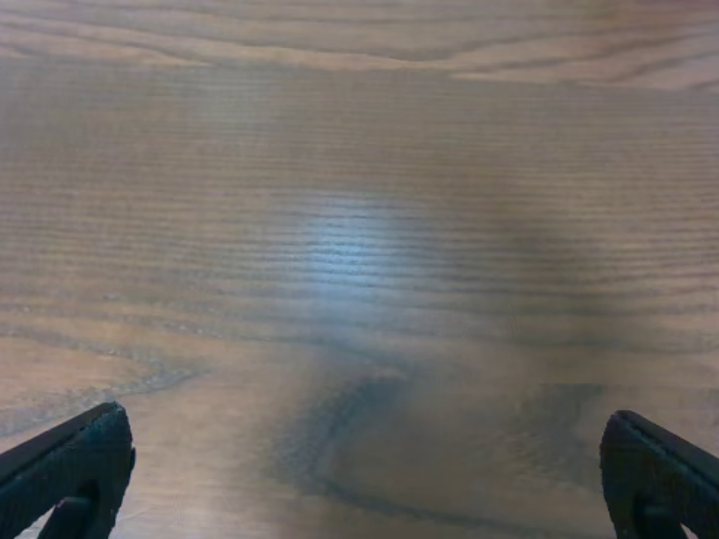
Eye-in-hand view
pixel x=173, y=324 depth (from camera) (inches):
7.9
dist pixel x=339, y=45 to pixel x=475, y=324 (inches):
7.5
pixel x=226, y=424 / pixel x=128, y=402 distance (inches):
1.5
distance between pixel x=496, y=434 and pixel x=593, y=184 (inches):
5.5
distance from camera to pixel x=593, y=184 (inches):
9.6
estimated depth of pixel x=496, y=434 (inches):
7.2
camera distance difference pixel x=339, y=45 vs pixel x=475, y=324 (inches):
3.4
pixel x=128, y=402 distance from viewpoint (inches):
7.3
